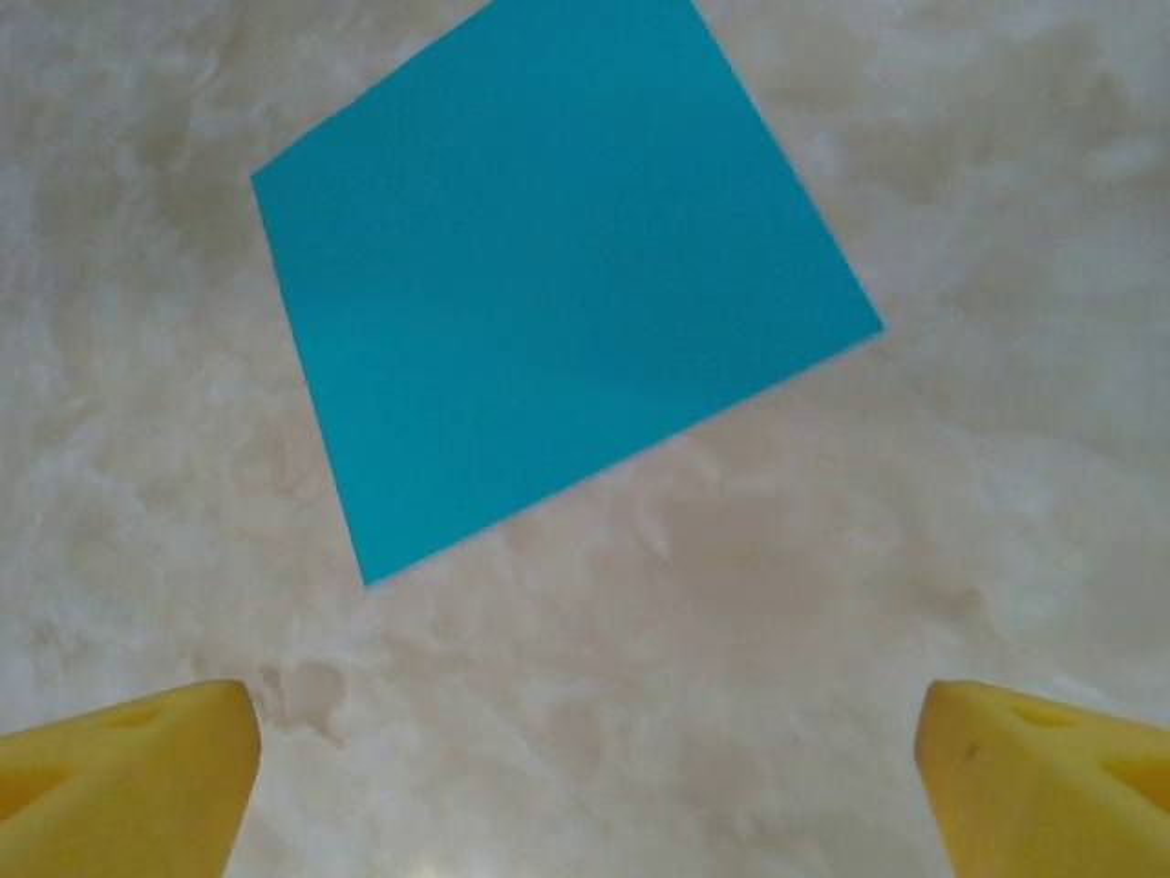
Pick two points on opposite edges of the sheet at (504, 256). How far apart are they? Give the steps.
True size ≈ 19.5 cm
Endpoints: (299, 359), (764, 128)
Apparent size = √((764 - 299)² + (359 - 128)²) = 519 px
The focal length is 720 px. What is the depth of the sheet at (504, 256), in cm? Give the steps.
Depth = focal length × true size / apparent size = 720 × 19.5 / 519 = 27.1 cm
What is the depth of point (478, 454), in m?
0.253
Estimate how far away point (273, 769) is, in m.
0.261
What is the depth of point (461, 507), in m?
0.252
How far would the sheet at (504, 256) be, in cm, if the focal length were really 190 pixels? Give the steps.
Depth = focal length × true size / apparent size = 190 × 19.5 / 519 = 7.1 cm
